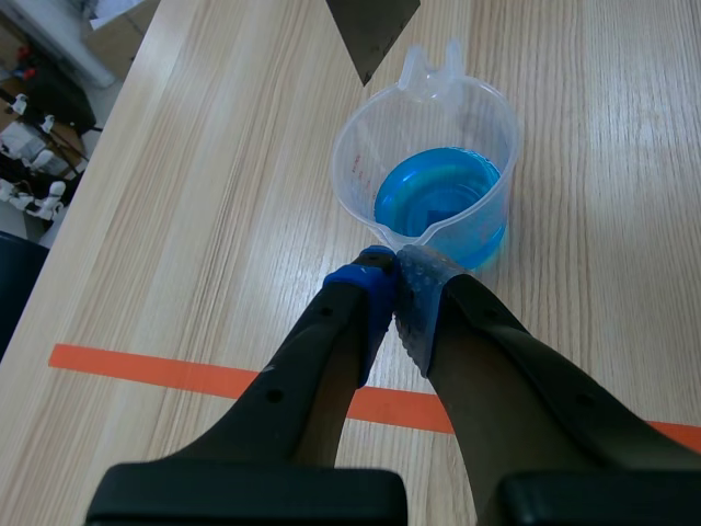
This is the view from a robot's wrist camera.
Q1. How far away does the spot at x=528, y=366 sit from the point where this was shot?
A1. The depth is 2.9 in.

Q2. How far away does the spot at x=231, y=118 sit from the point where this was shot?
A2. The depth is 15.9 in.

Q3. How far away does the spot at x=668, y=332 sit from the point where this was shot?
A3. The depth is 8.5 in.

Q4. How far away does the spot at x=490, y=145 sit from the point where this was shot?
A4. The depth is 9.2 in.

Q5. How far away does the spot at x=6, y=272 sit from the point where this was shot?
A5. The depth is 18.8 in.

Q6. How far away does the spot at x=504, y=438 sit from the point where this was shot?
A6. The depth is 3.1 in.

